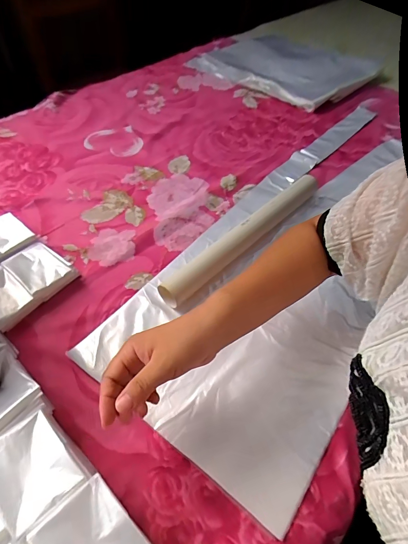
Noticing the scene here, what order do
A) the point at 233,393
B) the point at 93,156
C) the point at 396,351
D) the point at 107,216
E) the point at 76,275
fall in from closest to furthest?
the point at 396,351
the point at 233,393
the point at 76,275
the point at 107,216
the point at 93,156

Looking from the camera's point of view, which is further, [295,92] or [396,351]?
[295,92]

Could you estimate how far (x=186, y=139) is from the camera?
0.740 metres

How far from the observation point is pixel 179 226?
567 millimetres

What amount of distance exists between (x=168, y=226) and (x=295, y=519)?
0.428 meters

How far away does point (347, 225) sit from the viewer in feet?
1.126

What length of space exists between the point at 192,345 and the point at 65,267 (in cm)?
27.4

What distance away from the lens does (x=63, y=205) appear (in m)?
0.588

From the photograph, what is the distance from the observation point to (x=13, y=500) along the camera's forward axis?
0.906ft

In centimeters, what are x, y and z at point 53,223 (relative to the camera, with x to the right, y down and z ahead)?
(-25.5, -8.2, 56.1)

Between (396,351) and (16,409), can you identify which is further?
(16,409)

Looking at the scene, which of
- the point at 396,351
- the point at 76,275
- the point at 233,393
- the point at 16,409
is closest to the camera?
the point at 396,351

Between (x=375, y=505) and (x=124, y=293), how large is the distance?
36.8 centimetres

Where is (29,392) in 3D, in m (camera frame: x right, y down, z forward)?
(-0.174, 0.120, 0.331)

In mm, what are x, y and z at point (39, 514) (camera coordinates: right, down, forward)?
(-135, 199, 272)

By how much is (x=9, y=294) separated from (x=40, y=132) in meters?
0.439

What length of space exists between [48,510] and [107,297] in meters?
0.257

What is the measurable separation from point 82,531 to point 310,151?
723 mm

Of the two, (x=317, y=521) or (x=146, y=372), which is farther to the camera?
(x=317, y=521)

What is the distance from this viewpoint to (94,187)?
0.622 metres

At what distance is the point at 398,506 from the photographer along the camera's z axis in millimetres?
227

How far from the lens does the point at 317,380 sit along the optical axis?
0.408m

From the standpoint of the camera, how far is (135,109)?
2.588 feet
